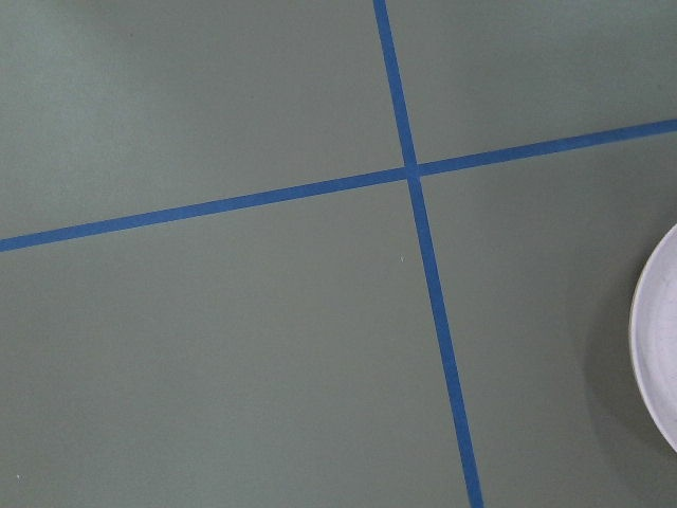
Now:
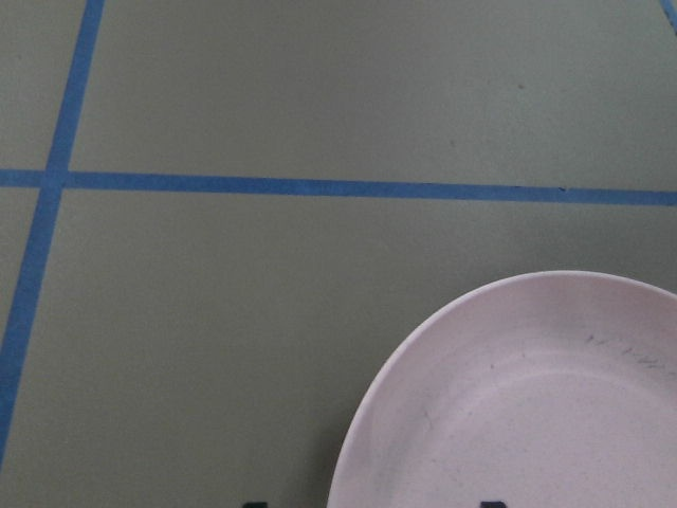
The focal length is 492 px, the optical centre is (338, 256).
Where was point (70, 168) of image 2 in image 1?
[418, 162]
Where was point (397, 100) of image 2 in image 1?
[613, 59]
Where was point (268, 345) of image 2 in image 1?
[561, 252]
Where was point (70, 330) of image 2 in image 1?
[453, 260]
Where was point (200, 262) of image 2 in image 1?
[510, 209]
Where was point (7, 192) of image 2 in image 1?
[388, 185]
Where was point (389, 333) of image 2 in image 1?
[632, 234]
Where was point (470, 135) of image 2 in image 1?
[671, 79]
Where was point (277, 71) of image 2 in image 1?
[523, 55]
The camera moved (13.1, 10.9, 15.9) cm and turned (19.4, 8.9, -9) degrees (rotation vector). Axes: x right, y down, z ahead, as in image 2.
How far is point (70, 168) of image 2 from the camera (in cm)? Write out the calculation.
In image 1: (418, 162)
Lens distortion: small
With the camera's turn undone = (418, 162) rotated by (-19.4, -8.9, 9) degrees = (341, 338)
Disparity in x = 341 − 70 = 271 px
Pixels from centre = 341 − 338 = 3 px
Depth = (focal length × move right − pixels from centre × move ahead) / disparity = (492 × 13.1 − 3 × 15.9) / 271 = (6445.2 − 47.7) / 271 = 6397.5 / 271 = 23.6 cm
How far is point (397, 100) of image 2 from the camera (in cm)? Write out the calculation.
In image 1: (613, 59)
Lens distortion: small
With the camera's turn undone = (613, 59) rotated by (-19.4, -8.9, 9) degrees = (519, 275)
Disparity in y = 275 − 100 = 175 px
Pixels from centre = 275 − 256 = 19 px
Depth = (focal length × move down − pixels from centre × move ahead) / disparity = (492 × 10.9 − 19 × 15.9) / 175 = (5362.8 − 302.1) / 175 = 5060.7 / 175 = 28.9 cm
